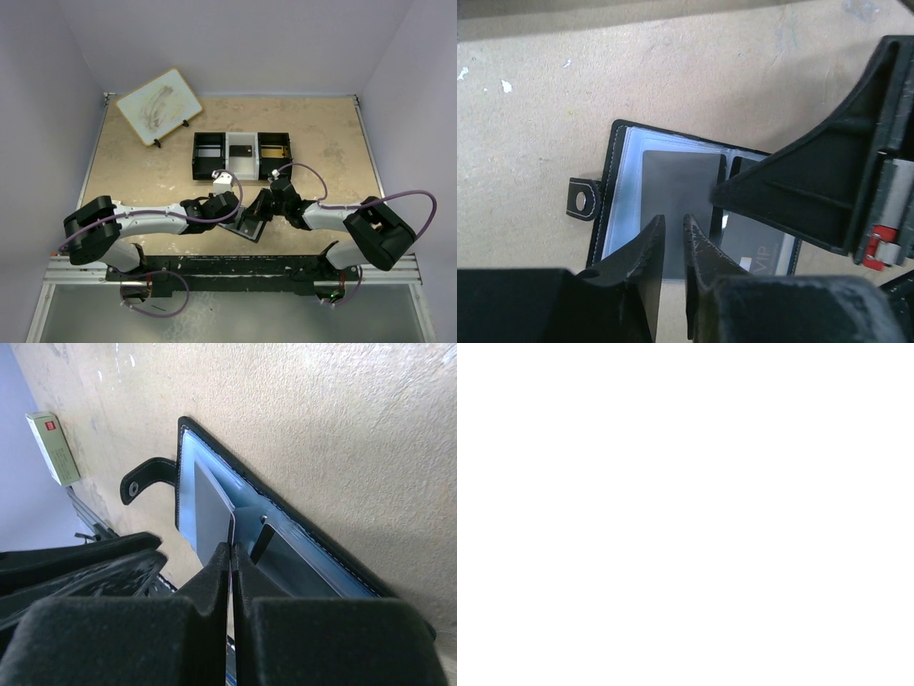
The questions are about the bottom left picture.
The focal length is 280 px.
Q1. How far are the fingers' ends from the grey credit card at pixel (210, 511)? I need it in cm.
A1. ~2.5 cm

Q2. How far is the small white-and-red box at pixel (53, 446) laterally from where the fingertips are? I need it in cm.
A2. 28.7 cm left

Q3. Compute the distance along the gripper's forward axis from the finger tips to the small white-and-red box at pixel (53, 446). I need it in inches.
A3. ~11.3 in

